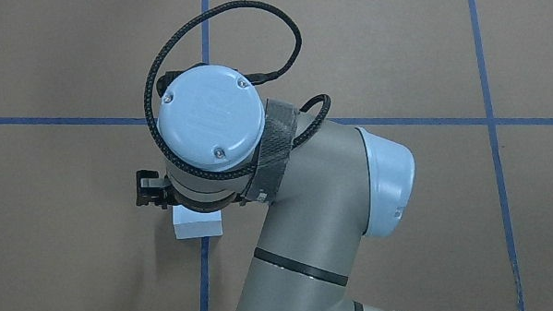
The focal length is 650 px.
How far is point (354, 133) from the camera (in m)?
0.48
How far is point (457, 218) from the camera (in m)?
0.85
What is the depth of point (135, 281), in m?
0.82
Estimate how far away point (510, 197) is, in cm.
86.0
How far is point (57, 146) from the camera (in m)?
0.89
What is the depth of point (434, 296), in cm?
81.8
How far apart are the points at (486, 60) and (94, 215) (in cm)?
60.2
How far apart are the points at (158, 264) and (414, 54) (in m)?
0.48
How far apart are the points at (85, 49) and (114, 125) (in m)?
0.13
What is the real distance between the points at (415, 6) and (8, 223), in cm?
66.9
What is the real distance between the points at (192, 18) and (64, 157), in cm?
27.7
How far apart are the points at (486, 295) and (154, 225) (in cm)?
43.4
